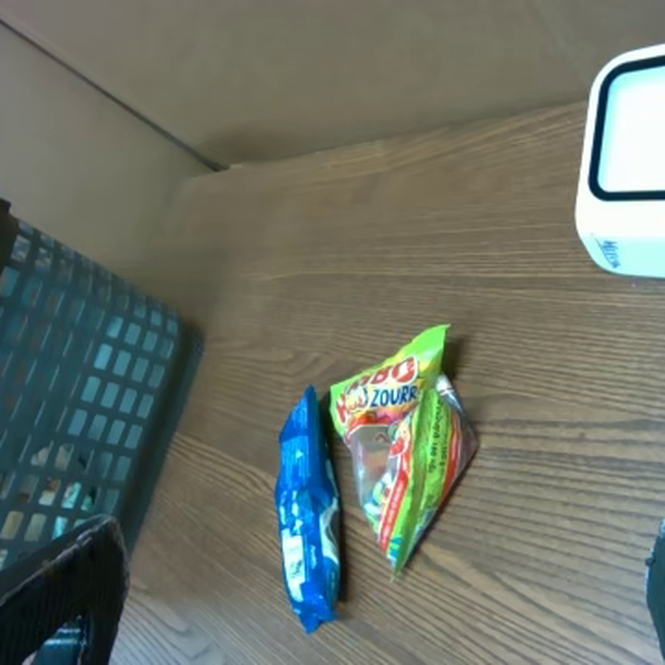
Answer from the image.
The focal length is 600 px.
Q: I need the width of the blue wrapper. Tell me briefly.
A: Somewhere near 4.8 centimetres.
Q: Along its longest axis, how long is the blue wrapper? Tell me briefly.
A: 17.0 centimetres, roughly.
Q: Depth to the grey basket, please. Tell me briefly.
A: Around 58.5 centimetres.
